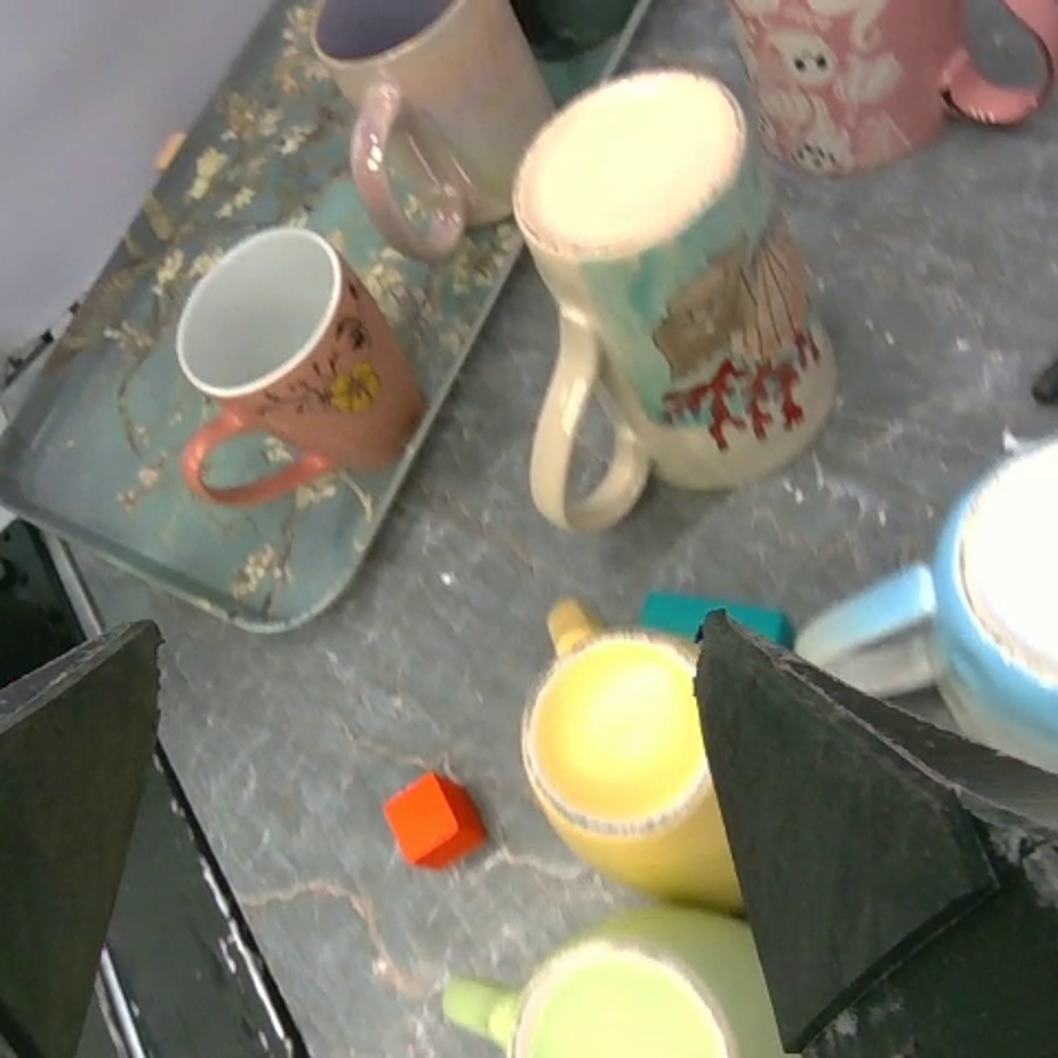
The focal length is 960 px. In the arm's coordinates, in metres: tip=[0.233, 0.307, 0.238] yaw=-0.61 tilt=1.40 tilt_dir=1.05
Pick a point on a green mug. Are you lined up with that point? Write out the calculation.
Green mug: at (651, 986)
Where the gripper would land if lowered vertically: (641, 801)
Gap right in the image: about -0.003 m
Gap up in the image: about -0.043 m
Image right, in the arm's axes = (cos(yaw), sin(yaw)) = (cos(-0.61), sin(-0.61)) = (0.820, -0.573)
Image up, in the arm's axes = (-sin(yaw), cos(yaw)) = (0.573, 0.820)
Move = gap right * image right + gap up * image up = -0.003 * (0.820, -0.573) + (-0.043) * (0.573, 0.820) = (-0.027, -0.034) m
New position = tip + move = (0.233, 0.307) + (-0.027, -0.034) = (0.206, 0.273) m
Length of the move = sqrt((-0.027)^2 + (-0.034)^2) = 0.043 m
Lined up (within 0.02 m)? 0.043 >= 0.02, so no
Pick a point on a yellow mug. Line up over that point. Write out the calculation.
Yellow mug: at (618, 776)
Where the gripper would land if lowered vertically: (641, 801)
Gap right in the image: about -0.006 m
Gap up in the image: about 0.007 m
Image right, in the arm's axes = (cos(yaw), sin(yaw)) = (cos(-0.61), sin(-0.61)) = (0.820, -0.573)
Image up, in the arm's axes = (-sin(yaw), cos(yaw)) = (0.573, 0.820)
Move = gap right * image right + gap up * image up = -0.006 * (0.820, -0.573) + 0.007 * (0.573, 0.820) = (-0.001, 0.009) m
New position = tip + move = (0.233, 0.307) + (-0.001, 0.009) = (0.232, 0.316) m
Length of the move = sqrt((-0.001)^2 + 0.009^2) = 0.009 m
Lined up already (within 0.02 m)? 0.009 < 0.02, so yes
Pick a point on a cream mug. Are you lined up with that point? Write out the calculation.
Cream mug: at (664, 252)
Where the gripper would land if lowered vertically: (641, 801)
Gap right in the image: about 0.031 m
Gap up in the image: about 0.149 m
Image right, in the arm's axes = (cos(yaw), sin(yaw)) = (cos(-0.61), sin(-0.61)) = (0.820, -0.573)
Image up, in the arm's axes = (-sin(yaw), cos(yaw)) = (0.573, 0.820)
Move = gap right * image right + gap up * image up = 0.031 * (0.820, -0.573) + 0.149 * (0.573, 0.820) = (0.111, 0.104) m
New position = tip + move = (0.233, 0.307) + (0.111, 0.104) = (0.344, 0.411) m
Length of the move = sqrt(0.111^2 + 0.104^2) = 0.152 m
Lined up (within 0.02 m)? 0.152 >= 0.02, so no
